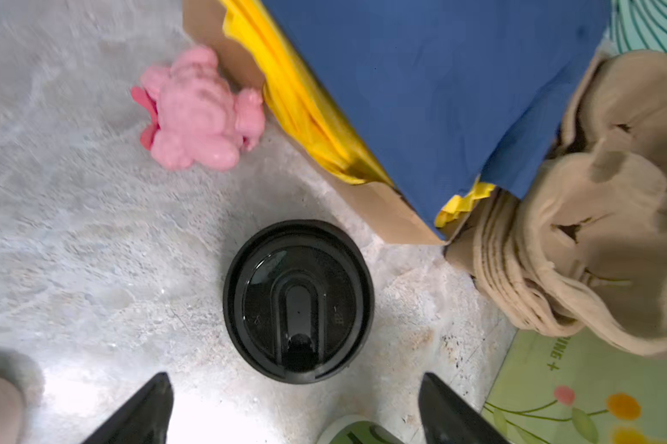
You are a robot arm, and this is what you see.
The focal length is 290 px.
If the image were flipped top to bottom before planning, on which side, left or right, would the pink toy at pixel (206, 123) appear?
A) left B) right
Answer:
A
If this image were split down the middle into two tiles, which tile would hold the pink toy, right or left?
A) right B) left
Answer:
B
